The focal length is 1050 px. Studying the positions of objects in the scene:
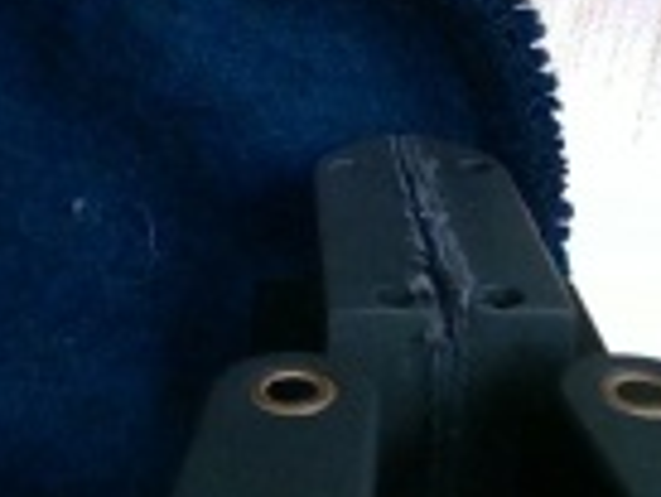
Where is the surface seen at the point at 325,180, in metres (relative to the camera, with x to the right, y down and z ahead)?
(0.000, -0.006, 0.093)

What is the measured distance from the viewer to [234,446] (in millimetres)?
65

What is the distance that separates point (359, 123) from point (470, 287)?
30 mm

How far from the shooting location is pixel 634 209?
0.130 meters

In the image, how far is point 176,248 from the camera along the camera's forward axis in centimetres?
9.6

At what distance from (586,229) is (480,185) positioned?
4.0cm

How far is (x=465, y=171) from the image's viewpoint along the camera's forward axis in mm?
95

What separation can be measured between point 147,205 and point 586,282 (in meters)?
0.057

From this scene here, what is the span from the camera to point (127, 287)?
3.71 inches

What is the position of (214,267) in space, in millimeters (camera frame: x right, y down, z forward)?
(-11, 2, 97)

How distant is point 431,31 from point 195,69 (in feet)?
0.082

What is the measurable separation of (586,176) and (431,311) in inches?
2.37

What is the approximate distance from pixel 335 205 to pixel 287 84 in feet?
0.056

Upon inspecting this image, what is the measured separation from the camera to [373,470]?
63mm

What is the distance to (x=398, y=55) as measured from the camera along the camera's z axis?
105 millimetres

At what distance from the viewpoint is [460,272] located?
0.080 metres

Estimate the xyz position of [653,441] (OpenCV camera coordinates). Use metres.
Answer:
(0.019, 0.012, 0.065)

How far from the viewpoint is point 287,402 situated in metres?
0.070
